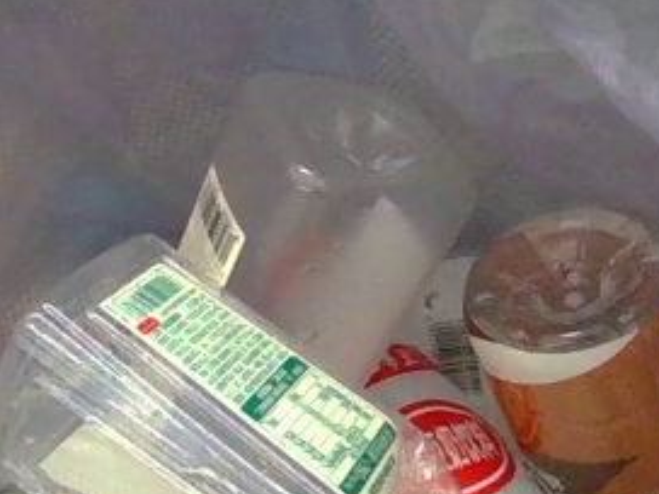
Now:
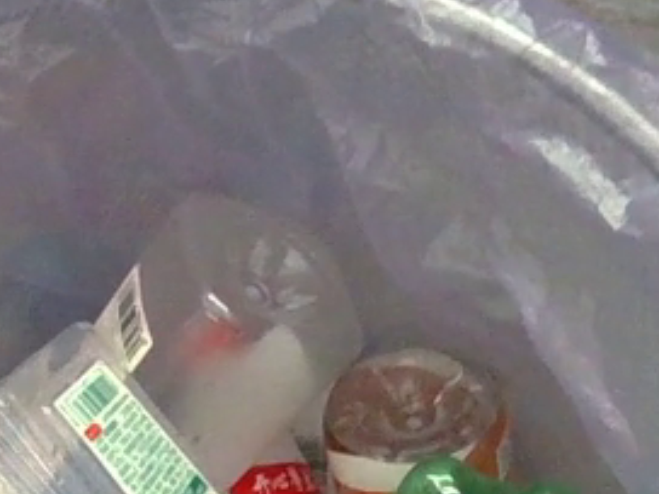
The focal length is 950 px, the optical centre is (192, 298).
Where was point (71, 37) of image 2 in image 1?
out of view
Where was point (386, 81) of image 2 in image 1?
out of view
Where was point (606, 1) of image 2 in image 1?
out of view
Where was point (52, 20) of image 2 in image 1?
out of view
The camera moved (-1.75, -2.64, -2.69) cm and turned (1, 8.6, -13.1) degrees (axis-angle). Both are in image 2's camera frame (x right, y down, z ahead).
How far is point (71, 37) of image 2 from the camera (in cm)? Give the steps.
Same point in image 1: out of view, so can't triangulate
Depth ~ 21.3 cm
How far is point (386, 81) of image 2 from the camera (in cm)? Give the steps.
Same point in image 1: out of view, so can't triangulate
Depth ~ 20.2 cm
